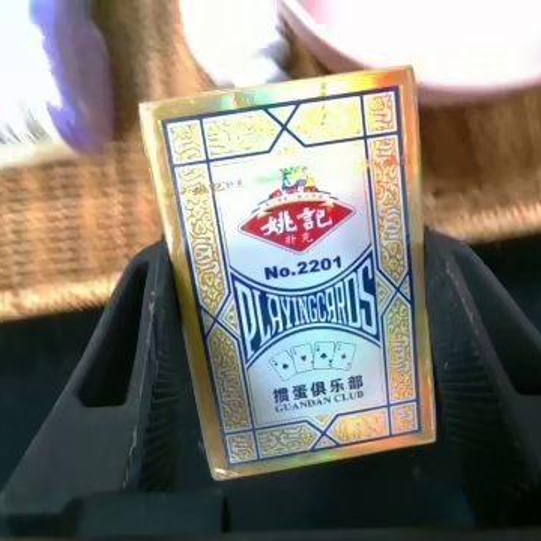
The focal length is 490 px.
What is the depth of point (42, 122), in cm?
18.2
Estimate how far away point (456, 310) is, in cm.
9.3
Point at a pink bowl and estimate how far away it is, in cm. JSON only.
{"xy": [486, 47], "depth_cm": 20.8}
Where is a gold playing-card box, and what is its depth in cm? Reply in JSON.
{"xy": [286, 166], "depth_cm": 10.3}
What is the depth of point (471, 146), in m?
0.229
